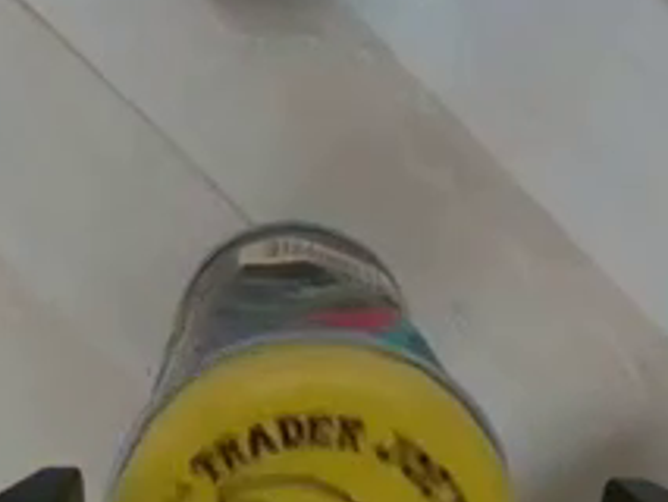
Input: Say which is nearer to the lens: pixel [553, 390] or pixel [280, 356].
Output: Pixel [280, 356].
Input: camera to pixel [537, 296] distance pls
Output: About 220 mm.
Input: distance from camera to pixel [224, 481]?
Output: About 110 mm.
Input: Distance of pixel [653, 415] from the lens?
Output: About 226 mm.
Input: Is the separation between pixel [431, 108] and the camera under 530 mm? Reply YES or NO.
Output: YES.
